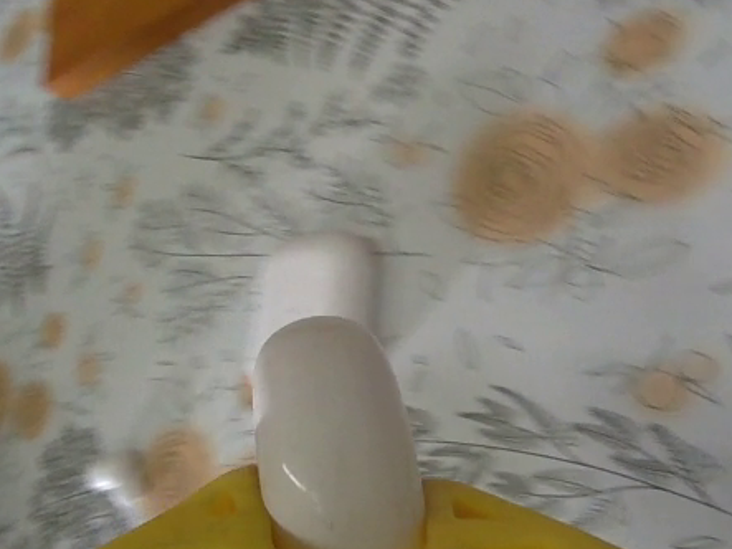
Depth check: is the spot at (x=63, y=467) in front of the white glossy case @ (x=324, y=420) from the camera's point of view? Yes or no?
no
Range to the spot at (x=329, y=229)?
0.245 m
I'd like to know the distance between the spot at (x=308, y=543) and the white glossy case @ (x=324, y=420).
0.015 m
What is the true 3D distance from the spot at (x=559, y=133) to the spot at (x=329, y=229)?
0.089 m
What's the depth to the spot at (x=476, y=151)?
0.222 m
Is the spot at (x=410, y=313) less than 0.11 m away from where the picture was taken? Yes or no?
no
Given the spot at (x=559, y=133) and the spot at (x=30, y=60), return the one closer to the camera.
the spot at (x=559, y=133)
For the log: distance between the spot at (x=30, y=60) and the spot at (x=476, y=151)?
0.319 m
